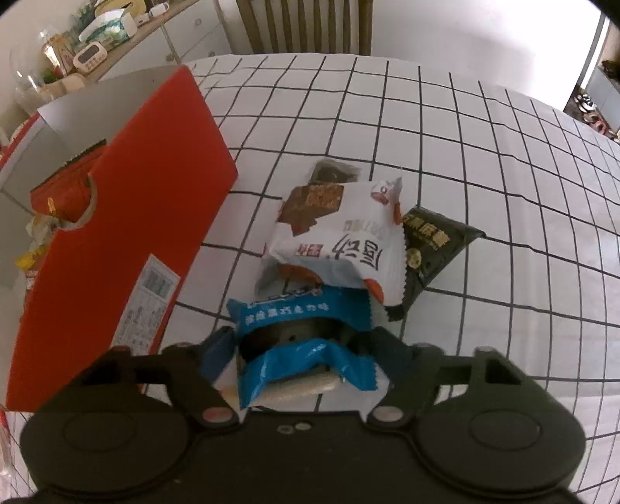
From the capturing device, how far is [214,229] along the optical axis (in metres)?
0.20

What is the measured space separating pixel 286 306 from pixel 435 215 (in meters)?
0.10

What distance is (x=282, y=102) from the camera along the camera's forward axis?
0.821 ft

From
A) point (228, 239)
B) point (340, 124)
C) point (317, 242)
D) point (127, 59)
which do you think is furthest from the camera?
point (127, 59)

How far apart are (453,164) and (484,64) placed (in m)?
0.86

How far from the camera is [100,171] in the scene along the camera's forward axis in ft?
0.34

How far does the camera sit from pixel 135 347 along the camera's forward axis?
0.497ft

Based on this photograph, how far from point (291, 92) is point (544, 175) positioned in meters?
0.26

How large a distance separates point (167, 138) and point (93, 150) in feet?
0.25

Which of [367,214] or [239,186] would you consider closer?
[367,214]

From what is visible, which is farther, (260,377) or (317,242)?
(317,242)

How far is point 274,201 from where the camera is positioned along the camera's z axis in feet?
0.67

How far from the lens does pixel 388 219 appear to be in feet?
0.44

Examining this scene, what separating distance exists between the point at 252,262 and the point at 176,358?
11.2 cm

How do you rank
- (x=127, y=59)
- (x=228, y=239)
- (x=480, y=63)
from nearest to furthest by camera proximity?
(x=228, y=239), (x=127, y=59), (x=480, y=63)

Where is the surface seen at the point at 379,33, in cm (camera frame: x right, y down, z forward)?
(23.6, -72.7, 66.9)

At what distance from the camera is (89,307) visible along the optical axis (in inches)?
4.43

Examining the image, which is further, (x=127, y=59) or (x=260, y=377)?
(x=127, y=59)

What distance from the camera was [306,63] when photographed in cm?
27.9

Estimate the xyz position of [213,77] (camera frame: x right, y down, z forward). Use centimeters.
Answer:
(-11.4, -23.4, 29.4)

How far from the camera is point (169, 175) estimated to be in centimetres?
14.7

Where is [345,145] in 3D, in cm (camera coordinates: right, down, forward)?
(3.3, -9.6, 21.8)

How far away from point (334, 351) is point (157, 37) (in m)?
0.80
